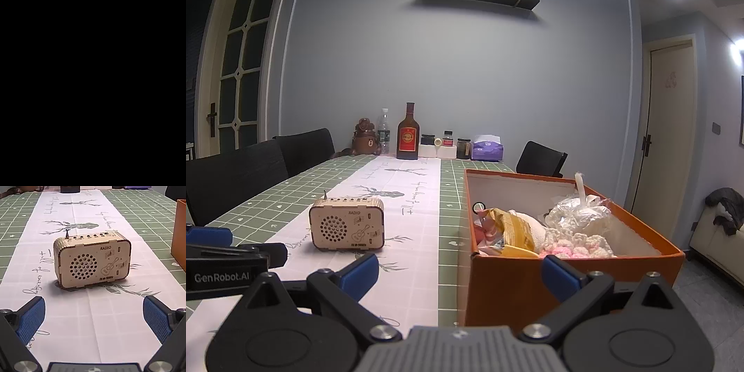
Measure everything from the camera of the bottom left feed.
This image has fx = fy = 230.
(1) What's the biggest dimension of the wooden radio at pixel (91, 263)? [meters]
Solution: ~0.120 m
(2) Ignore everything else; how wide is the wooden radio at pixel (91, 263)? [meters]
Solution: ~0.079 m
